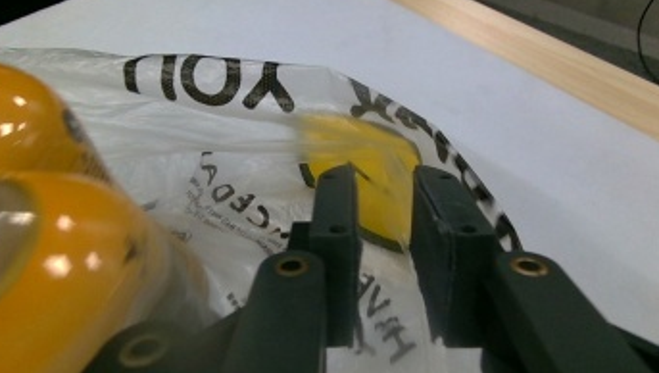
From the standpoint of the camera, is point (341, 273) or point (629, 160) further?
point (629, 160)

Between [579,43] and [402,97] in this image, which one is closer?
[402,97]

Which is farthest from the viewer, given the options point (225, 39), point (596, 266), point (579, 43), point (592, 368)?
point (579, 43)

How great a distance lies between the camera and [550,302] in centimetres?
5.9

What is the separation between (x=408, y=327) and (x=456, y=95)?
0.521 ft

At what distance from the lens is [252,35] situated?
346 millimetres

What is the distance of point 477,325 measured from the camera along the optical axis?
76 mm

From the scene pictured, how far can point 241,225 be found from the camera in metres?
0.245

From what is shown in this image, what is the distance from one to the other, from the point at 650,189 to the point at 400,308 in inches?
5.88

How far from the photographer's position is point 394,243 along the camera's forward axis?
215 mm

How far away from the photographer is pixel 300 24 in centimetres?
34.5

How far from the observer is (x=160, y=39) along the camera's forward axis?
0.361m

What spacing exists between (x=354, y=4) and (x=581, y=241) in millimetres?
258

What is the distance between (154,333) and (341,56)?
0.281m

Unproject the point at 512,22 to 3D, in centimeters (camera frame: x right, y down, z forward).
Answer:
(15.4, -13.8, 34.0)

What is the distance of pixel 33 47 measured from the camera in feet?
1.247

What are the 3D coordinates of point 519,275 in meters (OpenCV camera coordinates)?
(0.030, 0.014, 0.066)
